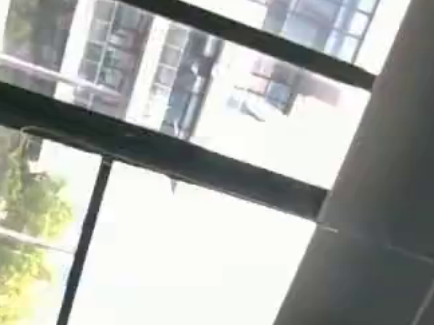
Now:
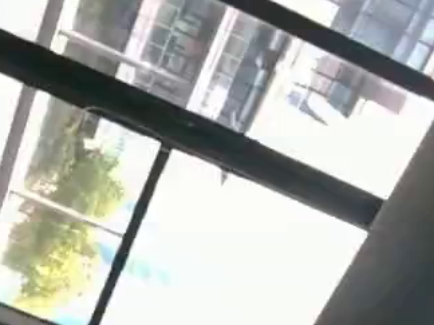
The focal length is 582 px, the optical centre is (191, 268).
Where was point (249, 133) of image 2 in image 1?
[193, 139]
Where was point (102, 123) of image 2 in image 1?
[45, 145]
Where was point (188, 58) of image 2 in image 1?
[124, 71]
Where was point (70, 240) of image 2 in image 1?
[25, 265]
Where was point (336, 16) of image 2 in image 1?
[266, 17]
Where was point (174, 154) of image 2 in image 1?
[117, 166]
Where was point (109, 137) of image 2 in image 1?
[54, 158]
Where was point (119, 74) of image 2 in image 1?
[57, 93]
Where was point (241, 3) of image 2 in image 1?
[170, 12]
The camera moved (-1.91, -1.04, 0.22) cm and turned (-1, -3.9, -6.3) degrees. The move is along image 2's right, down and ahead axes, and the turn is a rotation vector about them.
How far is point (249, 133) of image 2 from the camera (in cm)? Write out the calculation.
Match in image 1: (193, 139)
Lens distortion: small
Without the rotation = (193, 139) rotated by (1, 3.9, 6.3) degrees = (248, 131)
Disparity in y = 131 - 133 = -2 px, too small to triangulate
Estimated depth ~ 265.3 cm
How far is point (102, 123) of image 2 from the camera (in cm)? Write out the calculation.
Match in image 1: (45, 145)
Lens distortion: small
Without the rotation = (45, 145) rotated by (1, 3.9, 6.3) degrees = (101, 123)
Disparity in x = 101 - 102 = -1 px, too small to triangulate
Estimated depth ~ 263.4 cm
